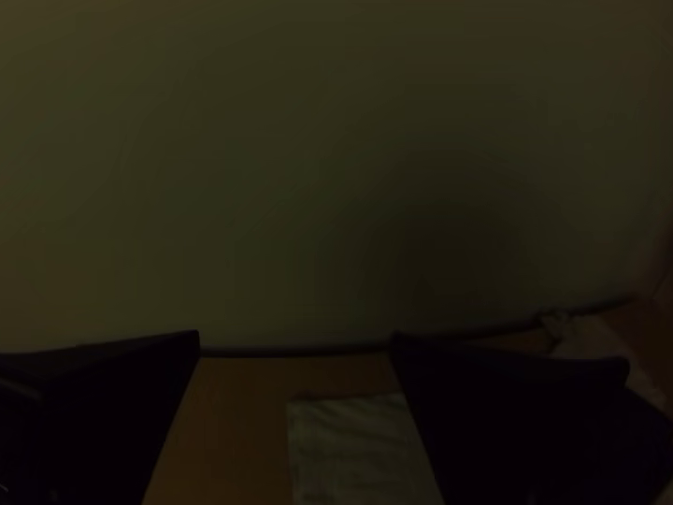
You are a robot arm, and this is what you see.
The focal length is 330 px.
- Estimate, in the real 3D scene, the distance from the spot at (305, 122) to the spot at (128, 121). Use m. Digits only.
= 0.140
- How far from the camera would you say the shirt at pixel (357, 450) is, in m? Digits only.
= 0.292
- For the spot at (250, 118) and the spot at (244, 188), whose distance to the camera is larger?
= spot at (244, 188)
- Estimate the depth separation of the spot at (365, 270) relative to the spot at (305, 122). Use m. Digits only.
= 0.104
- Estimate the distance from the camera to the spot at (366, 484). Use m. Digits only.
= 0.261
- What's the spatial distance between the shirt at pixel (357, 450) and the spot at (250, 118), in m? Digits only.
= 0.328
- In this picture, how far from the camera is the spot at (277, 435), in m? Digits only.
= 0.297
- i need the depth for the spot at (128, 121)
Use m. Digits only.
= 0.197
